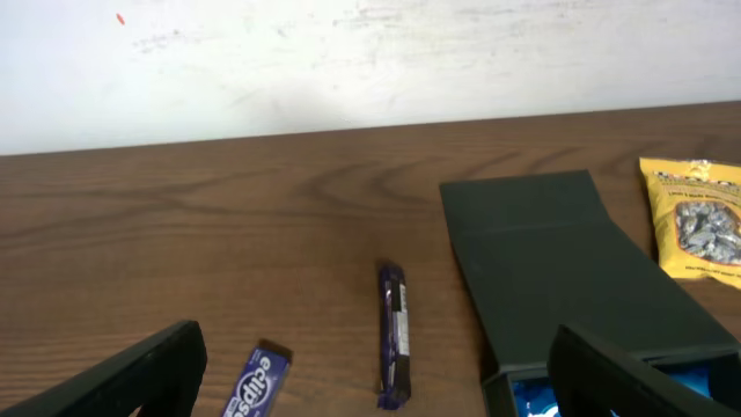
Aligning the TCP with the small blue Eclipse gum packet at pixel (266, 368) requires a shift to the left.
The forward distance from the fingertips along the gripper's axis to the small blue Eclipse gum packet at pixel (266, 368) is one hundred eighty-seven millimetres.
